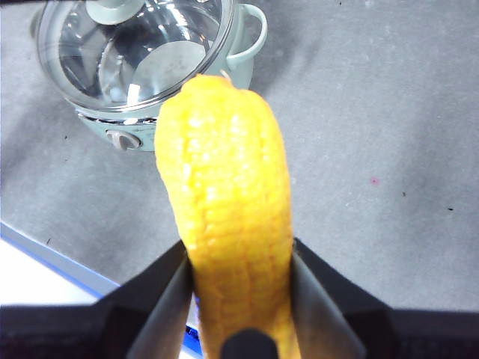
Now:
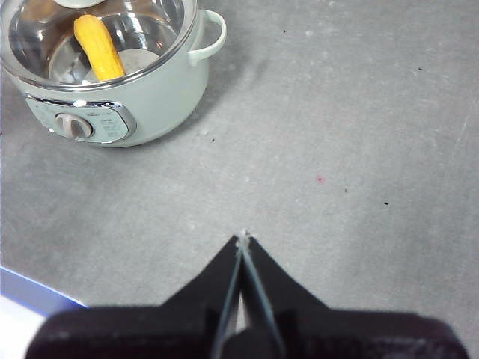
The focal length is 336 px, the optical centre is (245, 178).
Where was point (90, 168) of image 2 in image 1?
[144, 170]
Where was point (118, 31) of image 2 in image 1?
[160, 25]
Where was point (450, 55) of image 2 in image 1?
out of view
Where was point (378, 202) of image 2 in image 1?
[441, 207]
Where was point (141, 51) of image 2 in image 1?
[184, 44]
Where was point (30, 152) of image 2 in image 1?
[91, 155]
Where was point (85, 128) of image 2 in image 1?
[133, 141]
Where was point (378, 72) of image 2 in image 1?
[452, 48]
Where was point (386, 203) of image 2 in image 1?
[450, 209]
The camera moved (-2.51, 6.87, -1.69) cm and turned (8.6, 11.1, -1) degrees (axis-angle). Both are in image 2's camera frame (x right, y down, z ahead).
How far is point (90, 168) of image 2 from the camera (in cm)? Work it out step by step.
In image 1: (144, 170)
Lens distortion: small
With the camera's turn undone = (144, 170) rotated by (-8.6, -11.1, 1) degrees = (66, 220)
Parallax in y = 220 - 168 = 52 px
Pixels from centre = 220 - 178 = 42 px
Depth = (focal length · move down - pixels from centre · move ahead) / parallax = (336 · 6.87 - 42 · (-1.69)) / 52 = (2308.32 - (-70.98)) / 52 = 2379.3 / 52 = 45.8 cm
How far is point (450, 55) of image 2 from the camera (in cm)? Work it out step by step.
In image 1: out of view, so can't triangulate
Depth ≈ 54.5 cm
